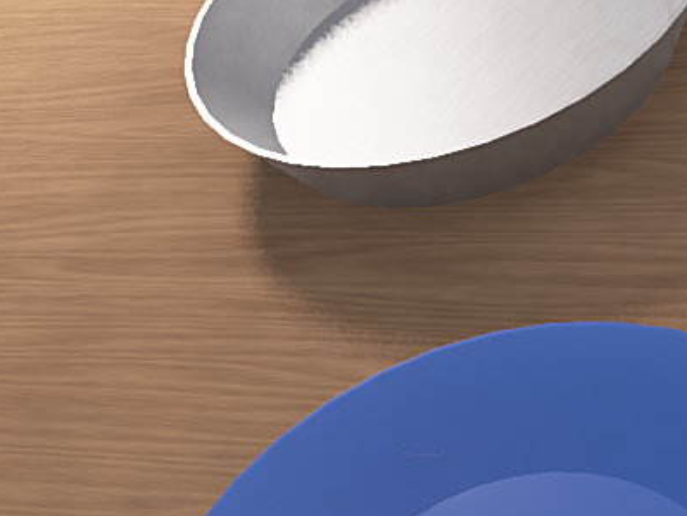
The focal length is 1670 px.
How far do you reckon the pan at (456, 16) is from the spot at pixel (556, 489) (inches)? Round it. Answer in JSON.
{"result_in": 12}
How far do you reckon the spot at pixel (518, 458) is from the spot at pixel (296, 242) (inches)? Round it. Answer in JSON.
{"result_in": 7}
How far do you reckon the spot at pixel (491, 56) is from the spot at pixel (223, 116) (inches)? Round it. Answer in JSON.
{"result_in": 5}
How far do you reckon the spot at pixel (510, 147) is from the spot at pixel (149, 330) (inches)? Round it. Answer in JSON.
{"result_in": 7}
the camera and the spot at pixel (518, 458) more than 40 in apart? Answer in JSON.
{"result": false}
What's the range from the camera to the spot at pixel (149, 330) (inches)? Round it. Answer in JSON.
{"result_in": 27}
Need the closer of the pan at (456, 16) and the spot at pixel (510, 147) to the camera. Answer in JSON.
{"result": "spot at pixel (510, 147)"}
